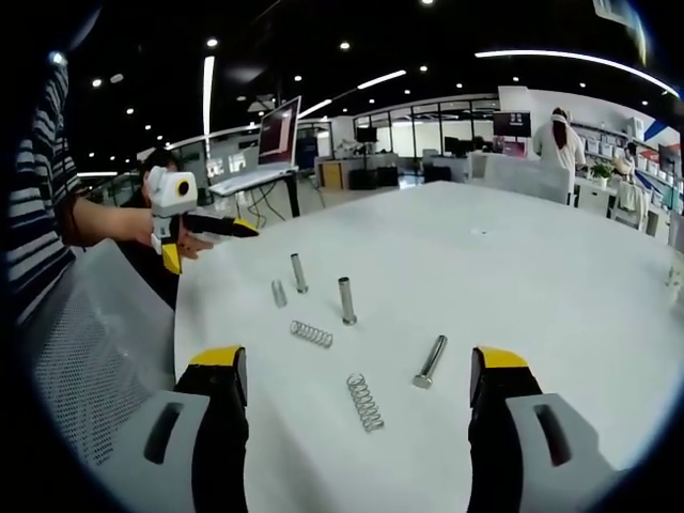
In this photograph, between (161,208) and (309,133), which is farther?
(309,133)

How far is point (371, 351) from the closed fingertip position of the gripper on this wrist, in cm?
9.5

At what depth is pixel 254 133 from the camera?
4.518 meters

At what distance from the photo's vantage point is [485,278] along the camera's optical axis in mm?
296

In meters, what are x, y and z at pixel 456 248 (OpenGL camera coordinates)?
(0.199, 0.009, -0.395)

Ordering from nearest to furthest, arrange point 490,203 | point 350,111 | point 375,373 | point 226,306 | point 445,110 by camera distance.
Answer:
1. point 375,373
2. point 226,306
3. point 490,203
4. point 445,110
5. point 350,111

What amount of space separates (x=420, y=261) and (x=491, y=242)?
179mm

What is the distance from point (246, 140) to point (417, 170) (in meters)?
4.069

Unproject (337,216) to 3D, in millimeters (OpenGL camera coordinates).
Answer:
(-42, 111, -671)

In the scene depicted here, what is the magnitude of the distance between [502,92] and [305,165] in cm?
490.4

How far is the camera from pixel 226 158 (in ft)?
14.455

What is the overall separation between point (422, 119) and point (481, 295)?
556.8 centimetres

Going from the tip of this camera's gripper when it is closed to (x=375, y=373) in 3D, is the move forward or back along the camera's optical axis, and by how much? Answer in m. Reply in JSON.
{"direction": "forward", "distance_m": 0.060}

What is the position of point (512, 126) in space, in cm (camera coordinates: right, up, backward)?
(261.6, 205.7, -254.1)

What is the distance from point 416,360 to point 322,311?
13.4cm

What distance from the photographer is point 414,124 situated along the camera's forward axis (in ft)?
15.148

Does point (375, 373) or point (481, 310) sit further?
point (481, 310)

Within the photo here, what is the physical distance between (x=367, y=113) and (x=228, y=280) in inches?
225.64

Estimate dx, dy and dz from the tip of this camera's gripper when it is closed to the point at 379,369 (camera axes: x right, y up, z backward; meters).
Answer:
(0.023, -0.046, -0.064)

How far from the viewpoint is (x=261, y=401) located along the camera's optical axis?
161 millimetres

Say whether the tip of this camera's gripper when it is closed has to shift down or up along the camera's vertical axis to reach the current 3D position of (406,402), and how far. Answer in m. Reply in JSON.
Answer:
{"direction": "down", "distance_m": 0.061}

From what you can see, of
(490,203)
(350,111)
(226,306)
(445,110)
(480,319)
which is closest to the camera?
(480,319)

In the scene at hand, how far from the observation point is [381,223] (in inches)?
22.15

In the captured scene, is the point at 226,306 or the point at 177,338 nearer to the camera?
the point at 177,338

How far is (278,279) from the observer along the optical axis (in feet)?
1.193

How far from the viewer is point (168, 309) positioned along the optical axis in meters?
0.286

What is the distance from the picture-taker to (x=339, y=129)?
500.5cm
